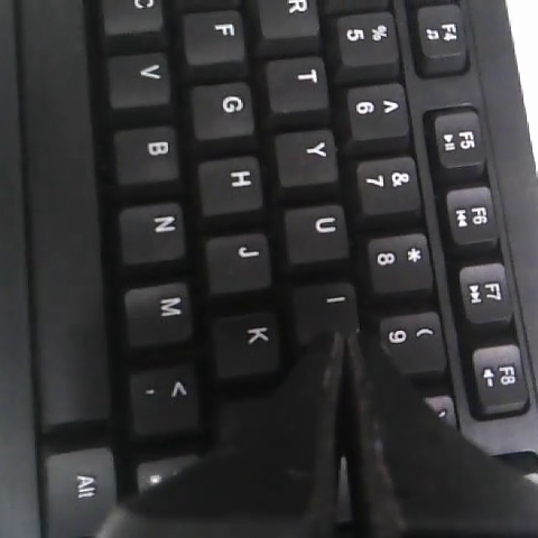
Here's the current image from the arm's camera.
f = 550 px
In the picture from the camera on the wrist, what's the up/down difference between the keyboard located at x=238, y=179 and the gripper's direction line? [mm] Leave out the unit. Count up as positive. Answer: 42
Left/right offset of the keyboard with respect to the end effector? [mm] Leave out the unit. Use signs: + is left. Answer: 25
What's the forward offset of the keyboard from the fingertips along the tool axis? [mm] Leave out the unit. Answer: 29
